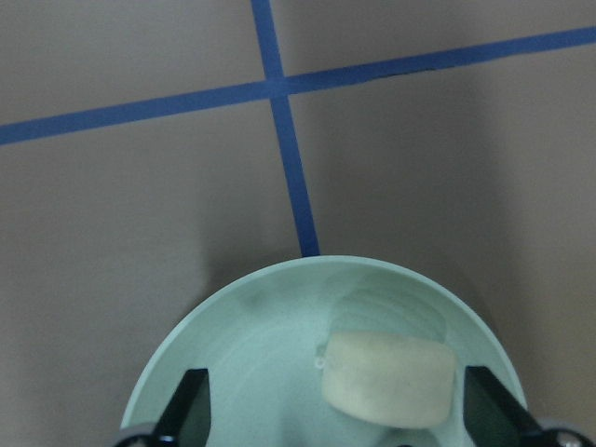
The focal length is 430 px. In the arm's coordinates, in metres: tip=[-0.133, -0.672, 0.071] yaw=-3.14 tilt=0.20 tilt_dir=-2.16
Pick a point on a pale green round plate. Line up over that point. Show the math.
Pale green round plate: at (259, 332)
Where the gripper would land: (311, 341)
Error right in the picture ≈ -0.027 m
Error up in the picture ≈ 0.005 m
Picture right, in the arm's axes = (cos(yaw), sin(yaw)) = (cos(-3.14), sin(-3.14)) = (-1.000, -0.002)
Picture up, in the arm's axes = (-sin(yaw), cos(yaw)) = (0.002, -1.000)
Move = error right × picture right + error up × picture up = -0.027 × (-1.000, -0.002) + 0.005 × (0.002, -1.000) = (0.027, -0.005) m
Goal = tip + move = (-0.133, -0.672) + (0.027, -0.005) = (-0.106, -0.677) m
Length of the move = √(0.027² + (-0.005)²) = 0.027 m
Lined up already (within 0.02 m)? 0.027 ≥ 0.02, so no
